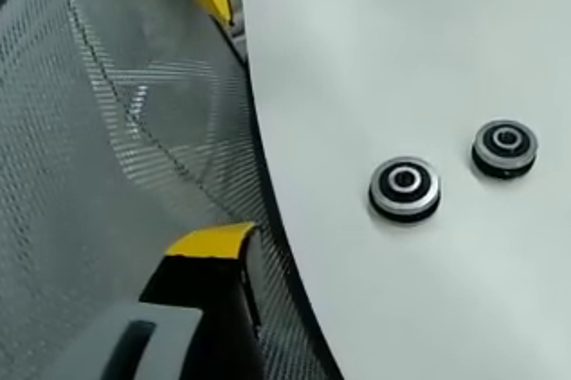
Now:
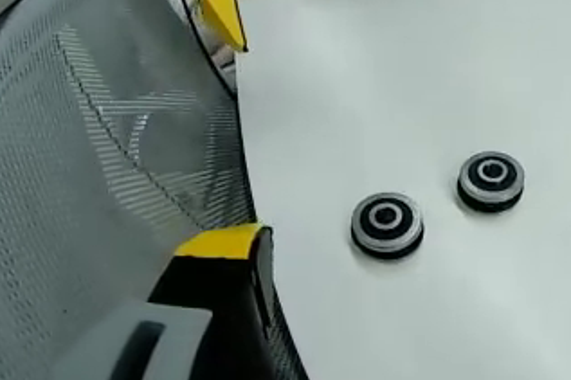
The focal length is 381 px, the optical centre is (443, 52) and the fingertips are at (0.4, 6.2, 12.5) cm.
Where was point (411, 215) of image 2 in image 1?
[429, 179]
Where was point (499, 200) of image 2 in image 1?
[513, 167]
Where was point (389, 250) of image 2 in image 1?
[407, 213]
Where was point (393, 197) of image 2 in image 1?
[411, 161]
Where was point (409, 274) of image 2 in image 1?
[426, 239]
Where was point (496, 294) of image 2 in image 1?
[510, 259]
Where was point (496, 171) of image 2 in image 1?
[510, 139]
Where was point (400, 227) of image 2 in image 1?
[419, 191]
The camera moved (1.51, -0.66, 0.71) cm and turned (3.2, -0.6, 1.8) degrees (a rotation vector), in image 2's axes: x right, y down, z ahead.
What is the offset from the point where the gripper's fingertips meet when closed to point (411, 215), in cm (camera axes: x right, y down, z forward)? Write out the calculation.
Match in image 1: (429, 179)
Lens distortion: too large to triangulate
Depth ≈ 20.6 cm
Right of the camera ≈ -1.9 cm
Down from the camera ≈ 9.4 cm
Offset = (right, down, depth) - fingertips = (-1.9, 9.4, 20.6) - (0.4, 6.2, 12.5) = (-2.3, 3.2, 8.1) cm
Is that point where the fingertips would close? no
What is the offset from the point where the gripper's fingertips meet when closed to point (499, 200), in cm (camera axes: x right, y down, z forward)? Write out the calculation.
Match in image 1: (513, 167)
Lens distortion: small
Corrected for the turn = (513, 167) rotated by (-3.2, 0.6, -1.8) degrees = (522, 189)
Parallax in x = 522 - 499 = 23 px
Pixels from centre = 522 - 443 = 79 px
Depth = (focal length × move right - pixels from centre × move ahead) / parallax = (381 × 1.51 - 79 × 0.71) / 23 = (575.31 - 56.09) / 23 = 519.22 / 23 = 22.6 cm
Right of the camera ≈ 3.5 cm
Down from the camera ≈ 9.4 cm
Offset = (right, down, depth) - fingertips = (3.5, 9.4, 22.6) - (0.4, 6.2, 12.5) = (3.1, 3.2, 10.1) cm
Is that point where the fingertips would close? no
